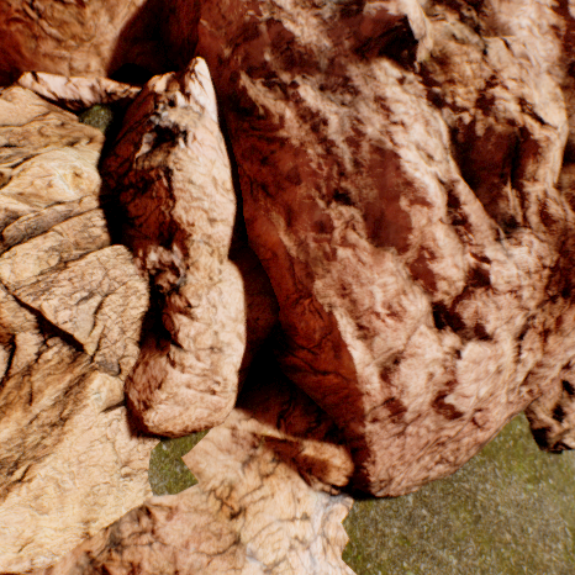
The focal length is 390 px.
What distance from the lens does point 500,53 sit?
5714mm

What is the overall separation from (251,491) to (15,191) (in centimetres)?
538

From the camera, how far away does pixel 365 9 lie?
568 cm

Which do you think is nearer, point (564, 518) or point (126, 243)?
point (126, 243)

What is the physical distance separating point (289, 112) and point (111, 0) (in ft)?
11.2

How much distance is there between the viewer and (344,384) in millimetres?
5556

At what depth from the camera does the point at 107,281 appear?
563 centimetres

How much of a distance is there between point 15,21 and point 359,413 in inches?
306

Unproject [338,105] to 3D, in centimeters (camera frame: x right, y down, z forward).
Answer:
(66, -244, 574)

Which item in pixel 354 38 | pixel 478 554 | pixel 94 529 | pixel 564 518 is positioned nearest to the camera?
pixel 94 529

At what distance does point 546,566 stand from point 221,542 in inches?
217

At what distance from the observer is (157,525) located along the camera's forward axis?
5.12 metres

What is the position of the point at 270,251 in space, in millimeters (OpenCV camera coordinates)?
(-279, -511, 5962)

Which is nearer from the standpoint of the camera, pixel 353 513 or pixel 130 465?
pixel 130 465

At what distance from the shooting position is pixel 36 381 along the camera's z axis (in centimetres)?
516

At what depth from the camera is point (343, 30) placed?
5768 mm

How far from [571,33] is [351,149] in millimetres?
3211

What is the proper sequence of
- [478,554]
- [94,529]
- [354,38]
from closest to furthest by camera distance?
[94,529] < [354,38] < [478,554]

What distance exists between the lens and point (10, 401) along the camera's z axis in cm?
502

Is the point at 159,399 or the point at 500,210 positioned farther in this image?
the point at 500,210

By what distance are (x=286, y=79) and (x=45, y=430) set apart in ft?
19.4

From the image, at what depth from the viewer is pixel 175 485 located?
18.3 feet

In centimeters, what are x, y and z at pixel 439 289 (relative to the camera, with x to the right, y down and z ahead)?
(202, 6, 557)
